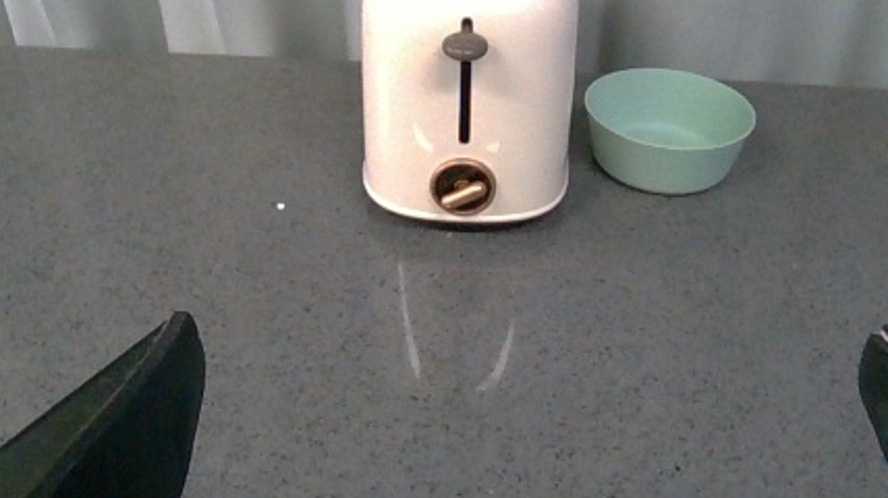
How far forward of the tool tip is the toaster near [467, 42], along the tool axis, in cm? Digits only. 33.5
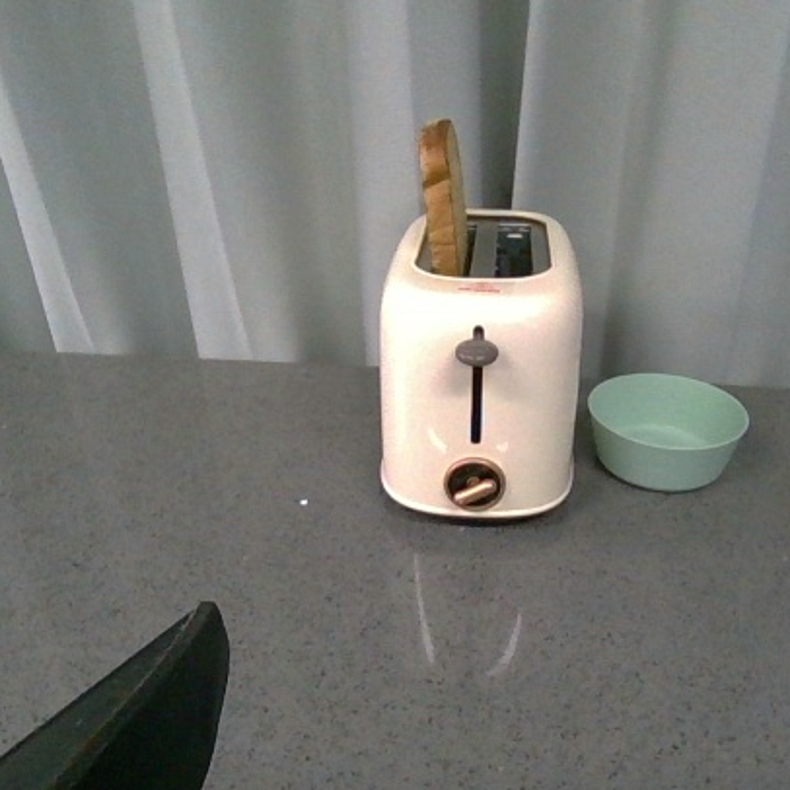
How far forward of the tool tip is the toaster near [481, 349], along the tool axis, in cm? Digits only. 34.2
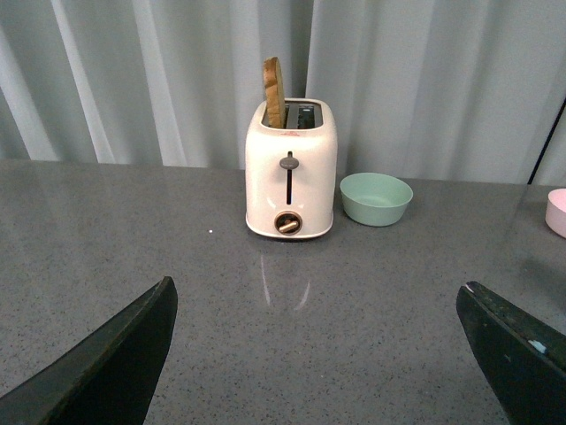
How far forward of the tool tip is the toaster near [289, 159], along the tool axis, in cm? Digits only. 34.4
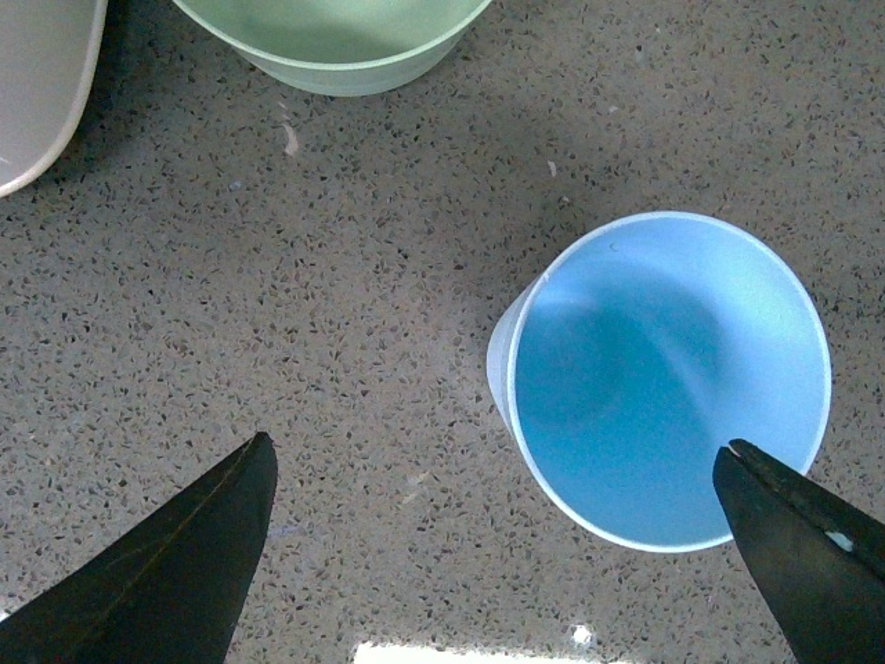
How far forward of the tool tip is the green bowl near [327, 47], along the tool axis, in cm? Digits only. 14.5
